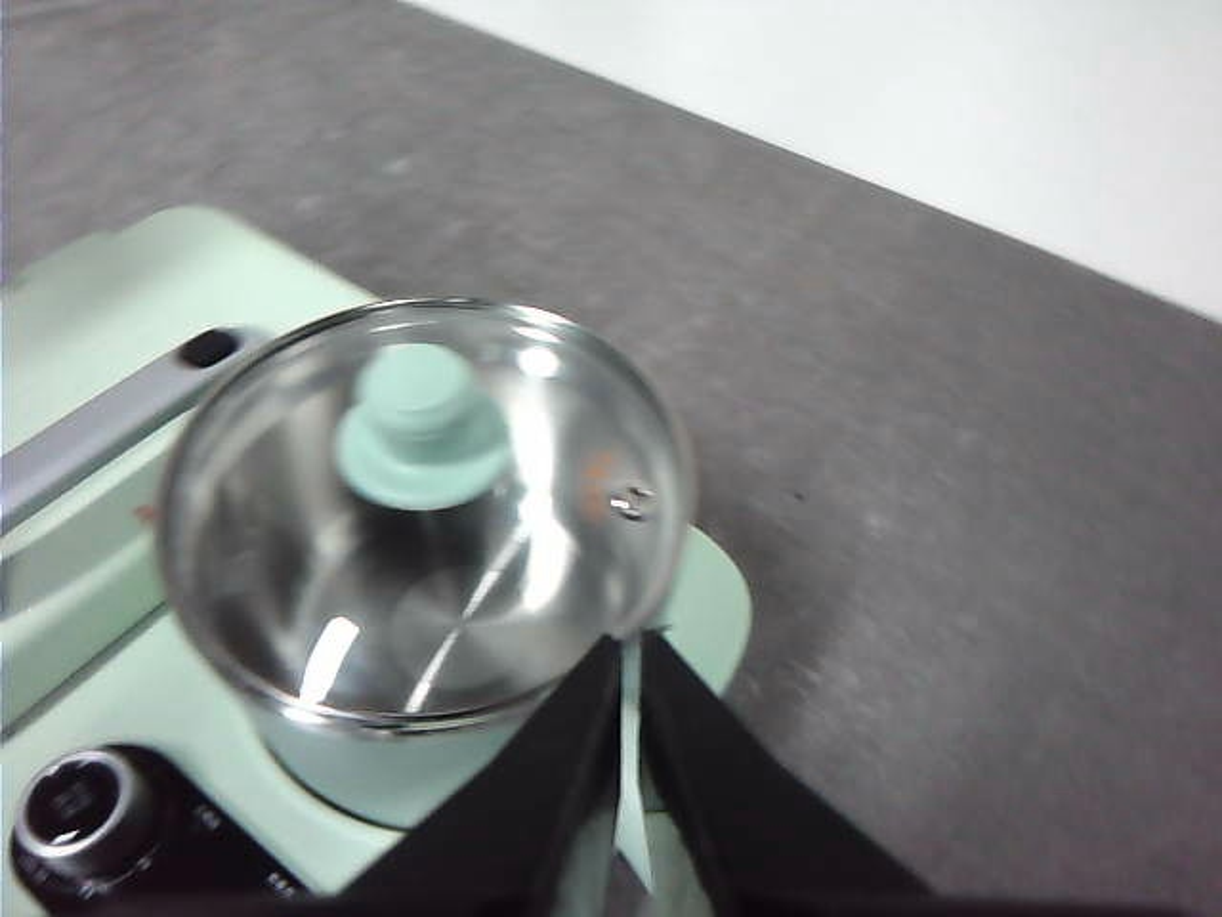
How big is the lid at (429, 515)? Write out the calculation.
True size ≈ 15.3 cm
Endpoints: (161, 515), (688, 515)
Size in the image = 688 − 161 = 527 px
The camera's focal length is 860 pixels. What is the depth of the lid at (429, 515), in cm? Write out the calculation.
Depth = focal length × true size ÷ size in the image = 860 × 15.3 ÷ 527 = 25.0 cm
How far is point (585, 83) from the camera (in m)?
0.714
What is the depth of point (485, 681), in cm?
31.7
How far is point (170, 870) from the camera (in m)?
0.269
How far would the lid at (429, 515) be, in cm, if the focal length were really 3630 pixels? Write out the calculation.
Depth = focal length × true size ÷ size in the image = 3630 × 15.3 ÷ 527 = 105.4 cm
